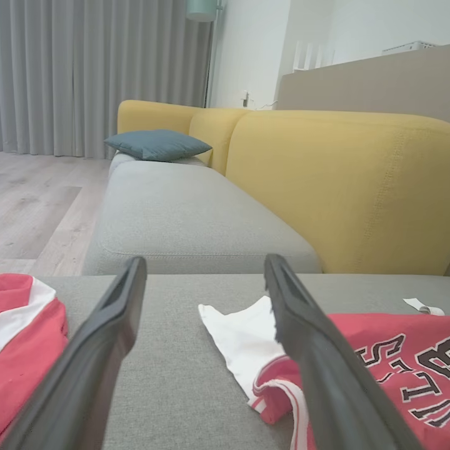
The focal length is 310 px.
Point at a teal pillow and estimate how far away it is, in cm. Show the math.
Position in the image: (157, 143)
Edges: (108, 145), (210, 145)
Size in the image = 210 - 108 = 102 px
Real size: about 61.3 cm
Distance = focal length * real size / size in the image = 310 * 61.3 / 102 = 186.3 cm
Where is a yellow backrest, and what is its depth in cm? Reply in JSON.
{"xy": [353, 187], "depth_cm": 71.3}
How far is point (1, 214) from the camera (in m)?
1.620
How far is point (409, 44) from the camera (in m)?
0.981
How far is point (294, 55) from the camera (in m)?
1.744
